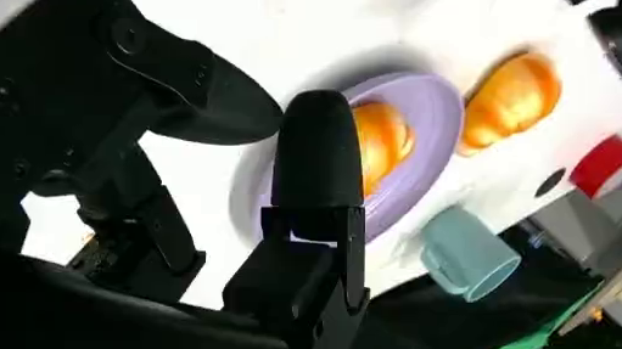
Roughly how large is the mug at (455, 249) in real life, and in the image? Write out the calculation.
Real size ≈ 11.2 cm
Edges: (427, 224), (497, 286)
Size in the image = sqrt((497 - 427)^2 + (286 - 224)^2) = 94 px
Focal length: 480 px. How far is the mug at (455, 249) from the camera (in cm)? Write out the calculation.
Depth = focal length * real size / size in the image = 480 * 11.2 / 94 = 57.2 cm
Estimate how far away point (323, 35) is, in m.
0.28
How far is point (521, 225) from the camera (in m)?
1.13
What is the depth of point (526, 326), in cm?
101.8
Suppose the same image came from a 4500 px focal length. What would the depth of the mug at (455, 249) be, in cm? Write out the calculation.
Depth = focal length * real size / size in the image = 4500 * 11.2 / 94 = 536.2 cm
